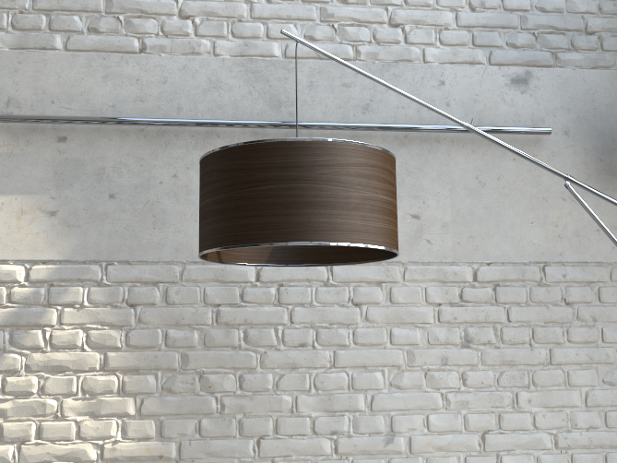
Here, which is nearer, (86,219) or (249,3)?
(86,219)

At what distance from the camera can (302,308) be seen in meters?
2.99

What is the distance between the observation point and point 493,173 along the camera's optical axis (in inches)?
125

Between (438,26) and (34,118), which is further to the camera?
(438,26)

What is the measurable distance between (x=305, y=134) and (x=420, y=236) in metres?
0.58

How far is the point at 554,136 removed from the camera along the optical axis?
3.23 meters

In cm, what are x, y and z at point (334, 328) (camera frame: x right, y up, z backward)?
(9, -35, -300)

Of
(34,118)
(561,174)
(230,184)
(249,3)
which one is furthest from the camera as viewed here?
(249,3)

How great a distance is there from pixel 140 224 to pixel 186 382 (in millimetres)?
587

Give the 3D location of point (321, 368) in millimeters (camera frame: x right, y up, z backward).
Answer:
(46, -495, -2979)

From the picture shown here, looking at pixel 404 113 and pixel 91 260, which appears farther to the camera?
pixel 404 113

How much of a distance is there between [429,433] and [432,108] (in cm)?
121

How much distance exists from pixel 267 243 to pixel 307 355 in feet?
3.42

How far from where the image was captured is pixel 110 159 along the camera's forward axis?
2960 mm

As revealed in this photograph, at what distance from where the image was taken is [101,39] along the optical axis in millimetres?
3019

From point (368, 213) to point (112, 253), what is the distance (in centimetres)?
120

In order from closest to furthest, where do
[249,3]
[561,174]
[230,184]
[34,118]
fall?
[230,184] < [561,174] < [34,118] < [249,3]

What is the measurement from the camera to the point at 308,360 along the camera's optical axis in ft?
9.72

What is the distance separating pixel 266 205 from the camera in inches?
80.1

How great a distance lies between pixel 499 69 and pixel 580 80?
0.34 metres

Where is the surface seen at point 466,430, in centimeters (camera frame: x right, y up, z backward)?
(57, -72, -302)

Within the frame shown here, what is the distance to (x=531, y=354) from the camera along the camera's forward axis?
122 inches

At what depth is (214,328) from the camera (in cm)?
294
